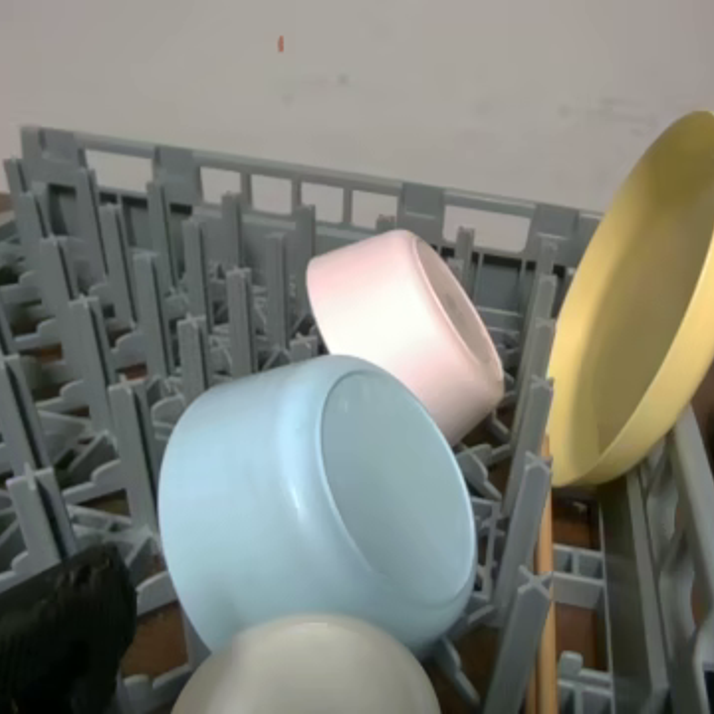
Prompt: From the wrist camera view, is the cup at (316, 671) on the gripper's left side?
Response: Yes

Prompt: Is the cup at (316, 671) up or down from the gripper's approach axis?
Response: down

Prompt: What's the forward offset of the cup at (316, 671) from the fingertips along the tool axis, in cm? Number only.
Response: 2.6

